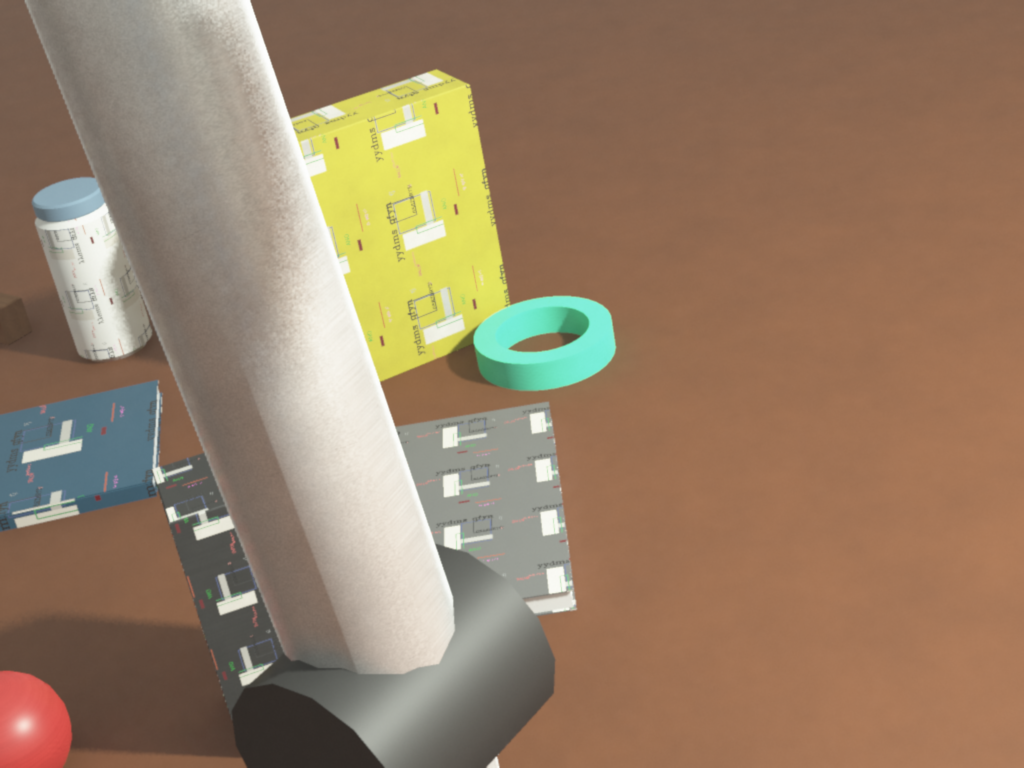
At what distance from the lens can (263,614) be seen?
3.036 ft

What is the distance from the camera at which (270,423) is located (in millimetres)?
645

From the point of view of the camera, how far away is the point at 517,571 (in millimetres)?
1051

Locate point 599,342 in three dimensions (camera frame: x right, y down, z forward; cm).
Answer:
(6.8, -3.2, 128.4)

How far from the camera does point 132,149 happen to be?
601 millimetres

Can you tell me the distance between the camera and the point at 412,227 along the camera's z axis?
1.296 m

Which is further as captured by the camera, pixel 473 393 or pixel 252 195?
pixel 473 393

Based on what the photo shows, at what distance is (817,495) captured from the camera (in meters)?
1.097

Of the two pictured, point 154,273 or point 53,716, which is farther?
point 53,716

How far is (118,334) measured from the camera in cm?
143.3

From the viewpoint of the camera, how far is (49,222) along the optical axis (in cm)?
138.6

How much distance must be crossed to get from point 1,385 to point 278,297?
0.888 metres

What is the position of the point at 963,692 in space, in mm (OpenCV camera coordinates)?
(249, 170, 912)

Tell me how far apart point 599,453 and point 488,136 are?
672mm

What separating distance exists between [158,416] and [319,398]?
726 mm

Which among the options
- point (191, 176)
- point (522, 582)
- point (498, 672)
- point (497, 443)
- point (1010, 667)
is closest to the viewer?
point (191, 176)

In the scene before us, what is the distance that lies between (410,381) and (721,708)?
1.570 feet
